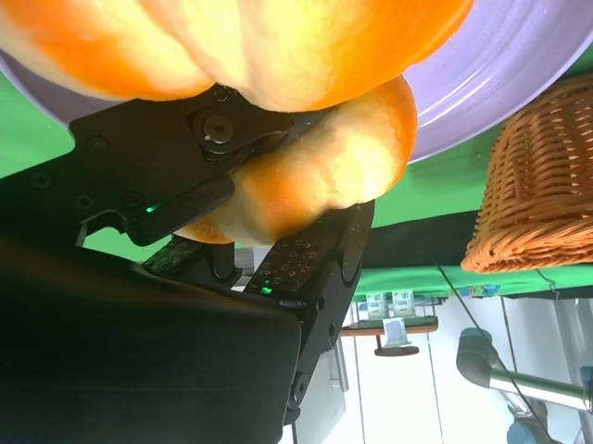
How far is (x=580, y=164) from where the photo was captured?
0.16 meters

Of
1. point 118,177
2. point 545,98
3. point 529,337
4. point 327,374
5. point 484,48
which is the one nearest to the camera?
point 118,177

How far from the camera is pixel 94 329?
0.05m

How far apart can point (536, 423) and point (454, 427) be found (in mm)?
457

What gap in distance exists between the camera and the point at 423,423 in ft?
5.58

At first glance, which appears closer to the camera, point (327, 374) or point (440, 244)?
point (440, 244)

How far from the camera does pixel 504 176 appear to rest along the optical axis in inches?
7.67

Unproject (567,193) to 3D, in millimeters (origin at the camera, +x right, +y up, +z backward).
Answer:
(118, 12, -157)

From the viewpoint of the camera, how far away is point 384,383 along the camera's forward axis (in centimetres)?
178.5

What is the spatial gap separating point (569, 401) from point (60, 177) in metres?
1.46

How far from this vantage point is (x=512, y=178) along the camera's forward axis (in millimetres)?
183

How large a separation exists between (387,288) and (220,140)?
75.0 cm

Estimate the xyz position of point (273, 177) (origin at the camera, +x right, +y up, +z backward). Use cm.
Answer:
(-0.7, 1.1, -9.1)

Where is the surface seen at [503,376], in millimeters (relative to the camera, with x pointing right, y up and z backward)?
(684, -526, -1201)

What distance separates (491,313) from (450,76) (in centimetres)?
181.8

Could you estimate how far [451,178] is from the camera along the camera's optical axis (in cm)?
32.4

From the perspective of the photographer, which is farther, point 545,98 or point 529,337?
point 529,337

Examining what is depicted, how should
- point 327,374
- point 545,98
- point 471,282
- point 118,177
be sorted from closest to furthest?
point 118,177, point 545,98, point 471,282, point 327,374

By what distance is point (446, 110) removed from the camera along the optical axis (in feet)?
0.60

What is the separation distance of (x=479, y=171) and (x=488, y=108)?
0.15 m

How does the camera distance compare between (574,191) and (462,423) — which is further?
(462,423)

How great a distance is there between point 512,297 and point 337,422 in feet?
2.59

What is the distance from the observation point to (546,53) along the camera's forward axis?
0.13m
